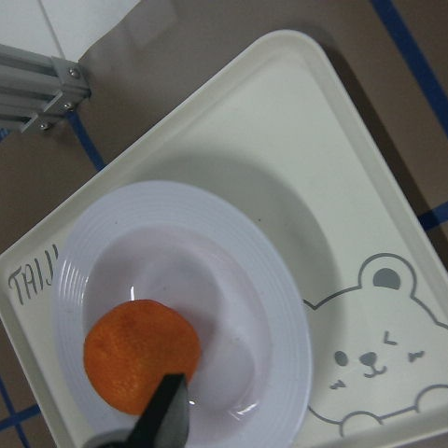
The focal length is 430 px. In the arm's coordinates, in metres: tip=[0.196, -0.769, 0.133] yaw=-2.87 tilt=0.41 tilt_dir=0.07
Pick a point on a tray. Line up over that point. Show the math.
Tray: at (271, 135)
Where the gripper would land: (380, 308)
Gap right in the picture ~ -0.069 m
Gap up in the picture ~ 0.113 m
Picture right, in the arm's axes = (cos(yaw), sin(yaw)) = (cos(-2.87), sin(-2.87)) = (-0.963, -0.268)
Picture up, in the arm's axes = (-sin(yaw), cos(yaw)) = (0.268, -0.963)
Move = gap right * picture right + gap up * picture up = -0.069 * (-0.963, -0.268) + 0.113 * (0.268, -0.963) = (0.097, -0.090) m
New position = tip + move = (0.196, -0.769) + (0.097, -0.090) = (0.293, -0.859) m
Length of the move = sqrt(0.097**2 + (-0.090)**2) = 0.132 m
Lined up to begin with (within 0.02 m)? 0.132 >= 0.02, so no
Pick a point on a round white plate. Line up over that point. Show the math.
Round white plate: at (167, 243)
Where the gripper would land: (380, 308)
Gap right in the picture ~ -0.154 m
Gap up in the picture ~ 0.041 m
Picture right, in the arm's axes = (cos(yaw), sin(yaw)) = (cos(-2.87), sin(-2.87)) = (-0.963, -0.268)
Picture up, in the arm's axes = (-sin(yaw), cos(yaw)) = (0.268, -0.963)
Move = gap right * picture right + gap up * picture up = -0.154 * (-0.963, -0.268) + 0.041 * (0.268, -0.963) = (0.159, 0.002) m
New position = tip + move = (0.196, -0.769) + (0.159, 0.002) = (0.355, -0.767) m
Length of the move = sqrt(0.159**2 + 0.002**2) = 0.159 m
Lined up to begin with (within 0.02 m)? 0.159 >= 0.02, so no
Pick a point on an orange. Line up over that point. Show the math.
Orange: at (143, 341)
Where the gripper would land: (380, 308)
Gap right in the picture ~ -0.150 m
Gap up in the picture ~ -0.023 m
Picture right, in the arm's axes = (cos(yaw), sin(yaw)) = (cos(-2.87), sin(-2.87)) = (-0.963, -0.268)
Picture up, in the arm's axes = (-sin(yaw), cos(yaw)) = (0.268, -0.963)
Move = gap right * picture right + gap up * picture up = -0.150 * (-0.963, -0.268) + (-0.023) * (0.268, -0.963) = (0.138, 0.062) m
New position = tip + move = (0.196, -0.769) + (0.138, 0.062) = (0.334, -0.707) m
Length of the move = sqrt(0.138**2 + 0.062**2) = 0.151 m
Lined up to begin with (within 0.02 m)? 0.151 >= 0.02, so no
